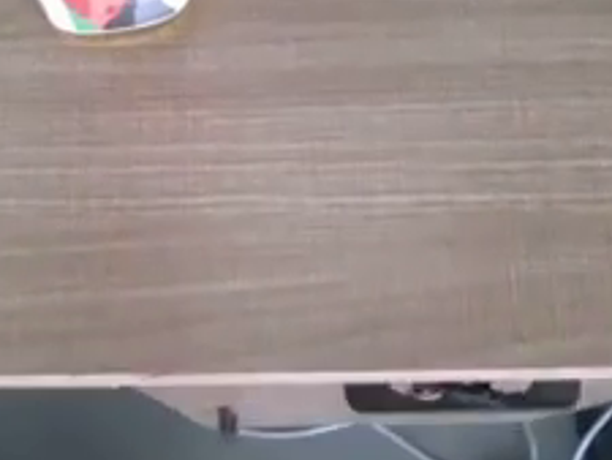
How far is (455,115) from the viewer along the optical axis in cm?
35.6

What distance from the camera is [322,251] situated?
338 millimetres

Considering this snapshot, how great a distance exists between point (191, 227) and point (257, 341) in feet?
0.165

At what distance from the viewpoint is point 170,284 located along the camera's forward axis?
0.331 metres

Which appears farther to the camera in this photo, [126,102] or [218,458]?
[218,458]

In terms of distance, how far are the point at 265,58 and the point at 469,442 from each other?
76.2 cm

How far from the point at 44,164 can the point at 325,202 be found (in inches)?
4.33

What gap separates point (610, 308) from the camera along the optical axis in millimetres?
339

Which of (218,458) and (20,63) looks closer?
(20,63)

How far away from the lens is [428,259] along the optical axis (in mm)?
339

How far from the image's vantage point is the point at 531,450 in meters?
1.027

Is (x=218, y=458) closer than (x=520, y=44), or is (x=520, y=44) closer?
(x=520, y=44)

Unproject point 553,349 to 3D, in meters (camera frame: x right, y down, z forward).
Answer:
(0.089, 0.043, 0.334)

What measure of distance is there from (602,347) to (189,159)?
0.168 m

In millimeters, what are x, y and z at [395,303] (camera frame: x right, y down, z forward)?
(32, 27, 334)

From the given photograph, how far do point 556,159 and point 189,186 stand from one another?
0.142 m

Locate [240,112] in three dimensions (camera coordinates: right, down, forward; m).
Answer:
(-0.027, -0.046, 0.351)

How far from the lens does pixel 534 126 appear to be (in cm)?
35.7

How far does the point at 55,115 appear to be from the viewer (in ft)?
1.135

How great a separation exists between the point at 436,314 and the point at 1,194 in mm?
172

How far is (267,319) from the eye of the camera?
33.0 centimetres
